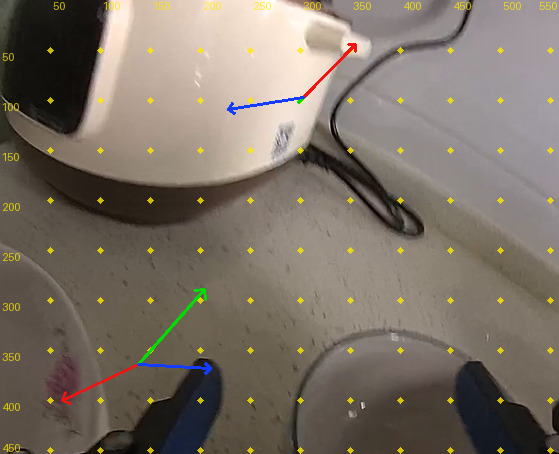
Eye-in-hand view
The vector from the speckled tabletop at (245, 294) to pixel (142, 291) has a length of 2.4 inches.
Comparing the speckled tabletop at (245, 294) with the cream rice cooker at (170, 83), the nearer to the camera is the cream rice cooker.
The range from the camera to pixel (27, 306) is 5.0 inches.
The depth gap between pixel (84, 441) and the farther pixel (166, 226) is 6.2 inches.
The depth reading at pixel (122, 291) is 7.6 inches.
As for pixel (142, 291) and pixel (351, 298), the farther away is pixel (351, 298).
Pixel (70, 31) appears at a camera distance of 6.1 inches.
